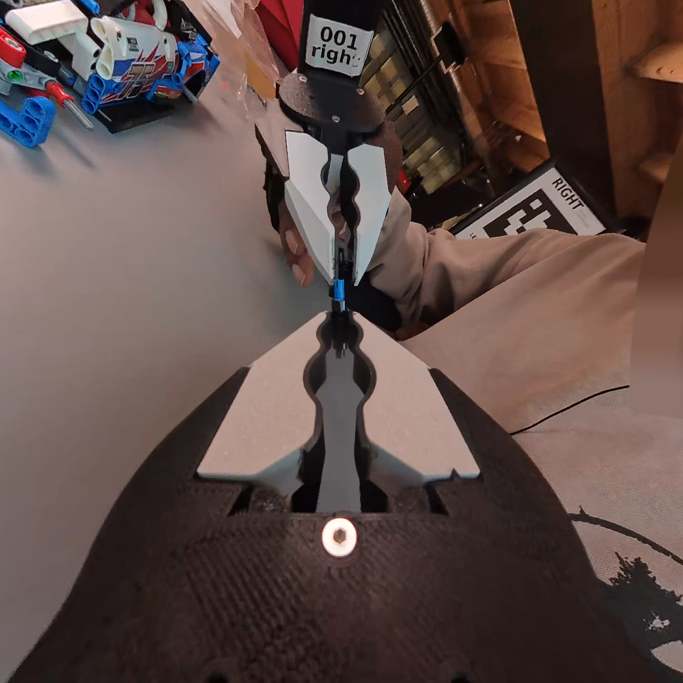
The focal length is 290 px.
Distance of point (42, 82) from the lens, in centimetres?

Roughly 14.3 centimetres from the viewpoint.

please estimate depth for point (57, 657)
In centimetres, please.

About 4.1 centimetres from the camera.

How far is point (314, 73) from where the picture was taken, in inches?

Around 7.8 inches.

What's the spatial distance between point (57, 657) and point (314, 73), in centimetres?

Around 28.1 centimetres.

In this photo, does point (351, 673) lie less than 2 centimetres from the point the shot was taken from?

Nope.

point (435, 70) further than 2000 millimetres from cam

Yep.

